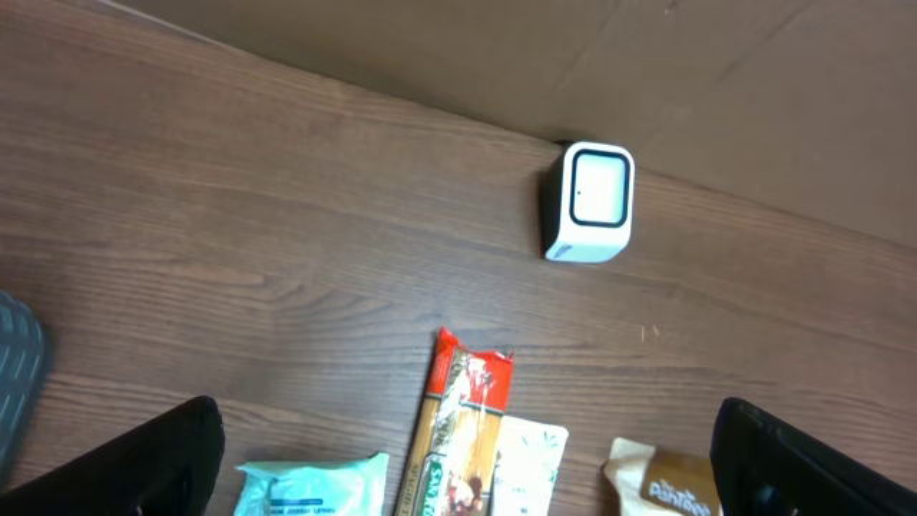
fingers to the orange-ended packet at 453,450 forward along the gripper's axis	246 mm
Up/down (gripper camera) from the gripper axis to the orange-ended packet at 453,450	down
TCP lateral offset to the orange-ended packet at 453,450	left 7 mm
